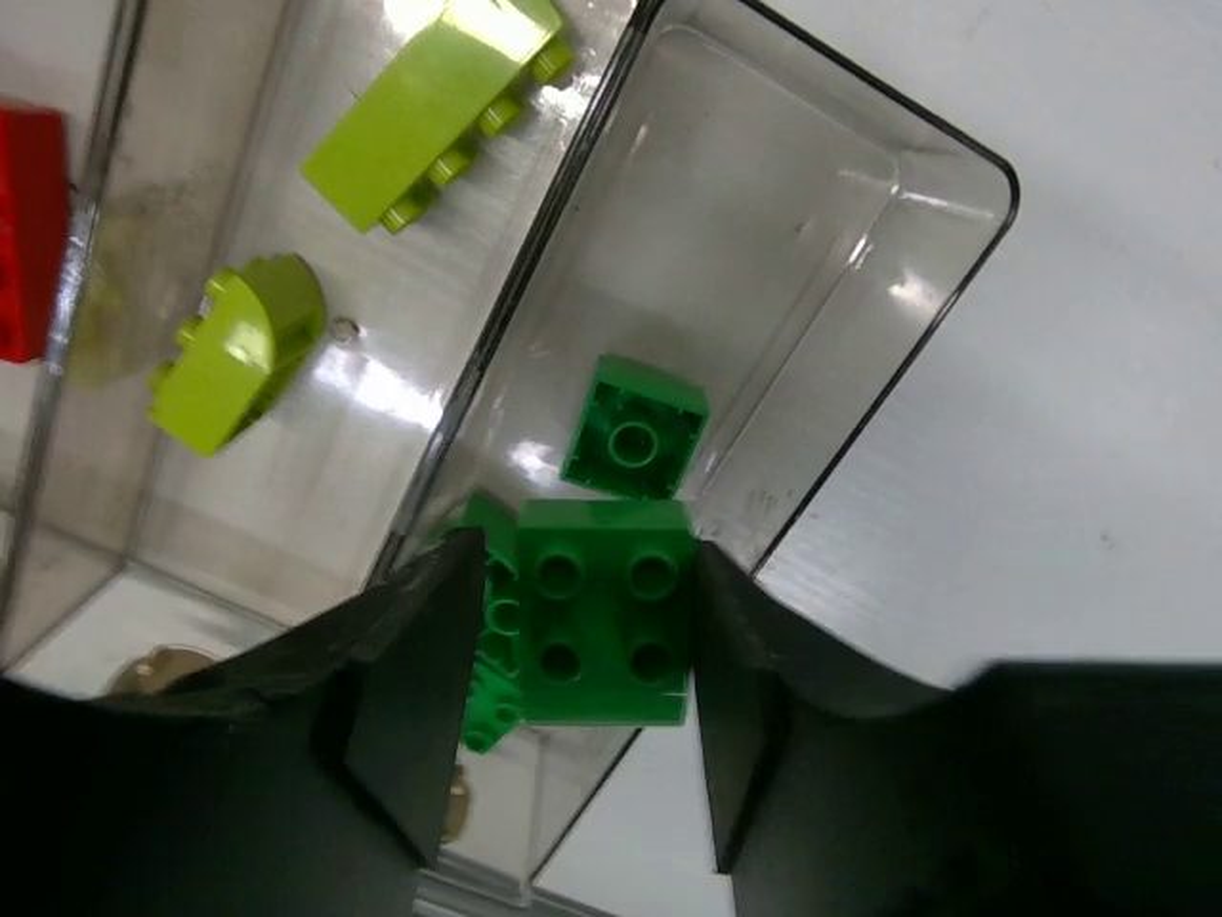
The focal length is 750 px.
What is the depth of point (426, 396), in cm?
22.0
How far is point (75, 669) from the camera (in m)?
0.271
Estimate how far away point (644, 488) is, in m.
0.206
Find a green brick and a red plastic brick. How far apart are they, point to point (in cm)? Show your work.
Green brick: at (642, 415), depth ≈ 19.6 cm
Red plastic brick: at (31, 132), depth ≈ 17.9 cm
Offset in the image plane ≈ 16.2 cm
Depth offset = 19.6 - 17.9 = 1.7 cm
Straight-line distance = √(offset in the image plane² + depth offset²) = √(16.2² + 1.7²) = 16.3 cm
